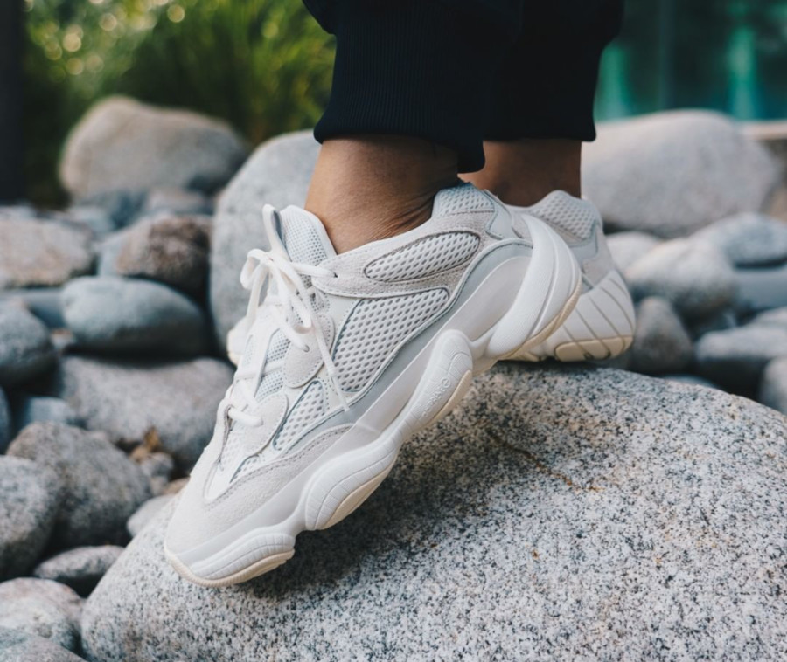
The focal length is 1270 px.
Please tell me how long the adidas yeezy 500 sneaker at (357, 369) is. A rough figure will do. Say it as you would aloud.
Answer:
twenty-six centimetres
Give me the depth of the adidas yeezy 500 sneaker at (357, 369). A rough figure will do. Say it as you would aloud.
Answer:
sixty-seven centimetres
What's the minimum gripper opening that fits around the adidas yeezy 500 sneaker at (357, 369)? A rough figure will do. Say it as you would aloud.
Answer:
thirteen centimetres
Sanity check: how long is the rubber outsole at (416, 415) really? A rough figure will do. Say it as you would aloud.
Answer:
twenty-six centimetres
